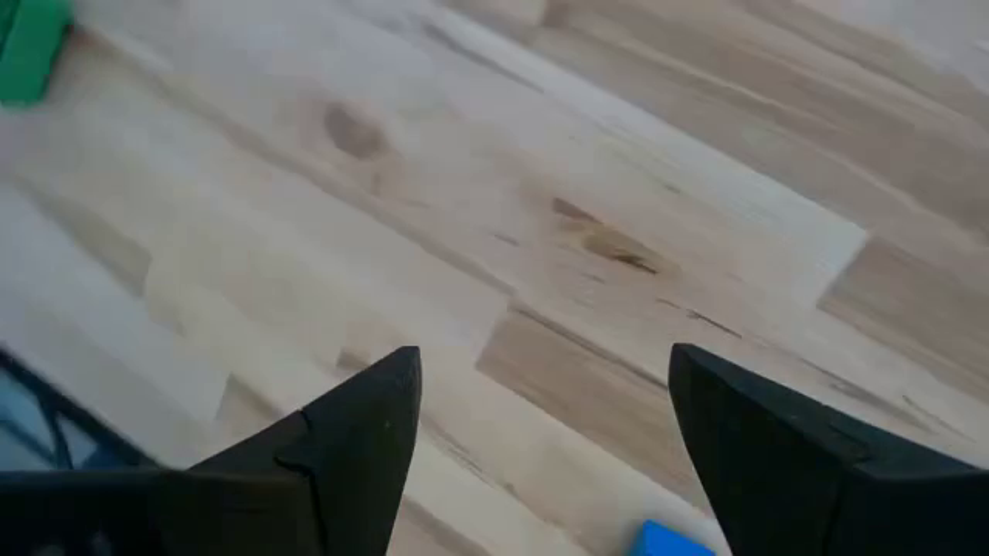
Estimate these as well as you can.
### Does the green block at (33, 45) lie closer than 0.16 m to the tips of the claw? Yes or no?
no

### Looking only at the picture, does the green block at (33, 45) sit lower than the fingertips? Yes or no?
no

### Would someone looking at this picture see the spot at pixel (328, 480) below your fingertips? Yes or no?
yes

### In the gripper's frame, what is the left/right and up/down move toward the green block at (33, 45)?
left: 0.250 m and up: 0.078 m

